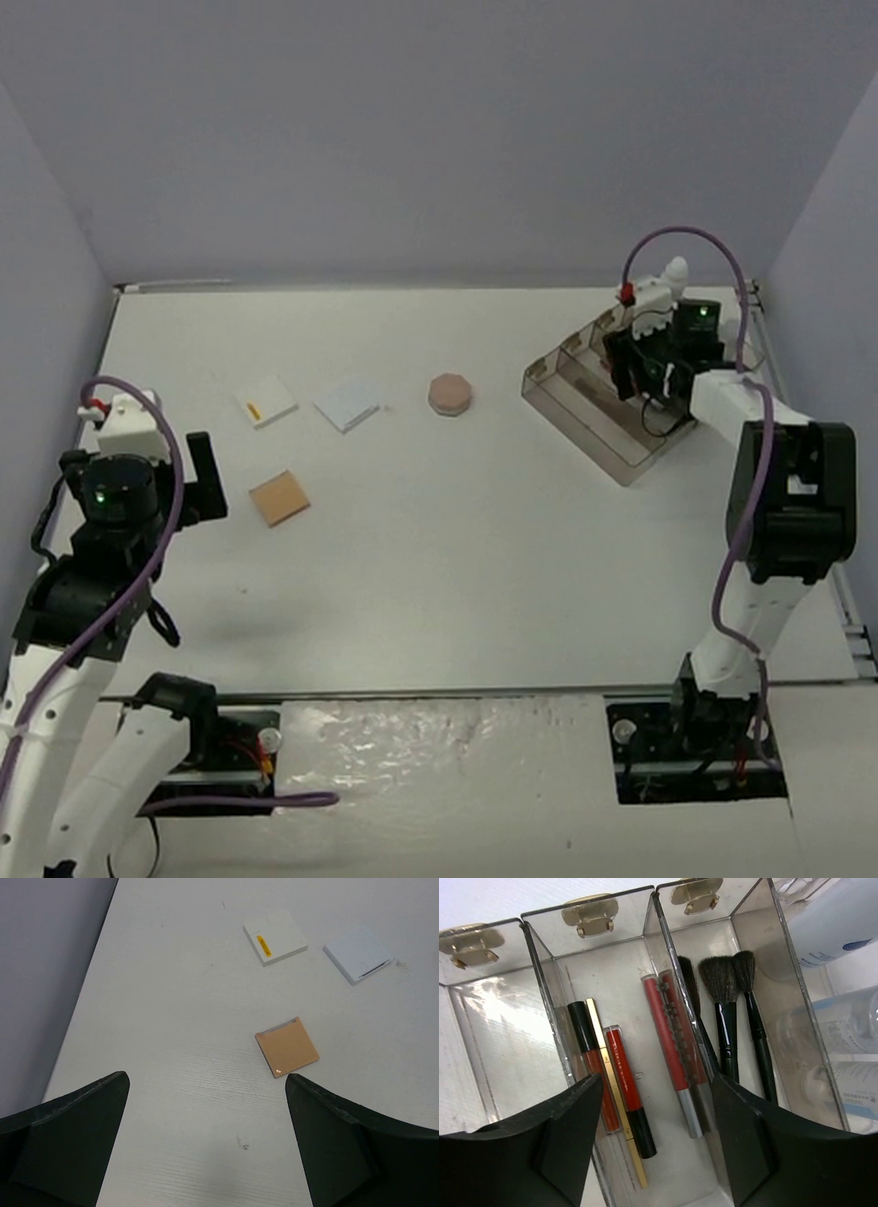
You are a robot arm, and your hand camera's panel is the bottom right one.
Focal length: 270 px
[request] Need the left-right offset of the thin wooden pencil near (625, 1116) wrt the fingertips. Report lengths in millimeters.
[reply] It's 24 millimeters to the left.
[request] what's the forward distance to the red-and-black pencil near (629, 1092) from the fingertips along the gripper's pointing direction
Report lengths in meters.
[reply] Something like 0.023 meters.
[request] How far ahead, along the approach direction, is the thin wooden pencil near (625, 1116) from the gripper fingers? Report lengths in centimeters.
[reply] Around 1.0 centimeters to go.
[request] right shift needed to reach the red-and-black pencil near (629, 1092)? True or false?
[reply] False.
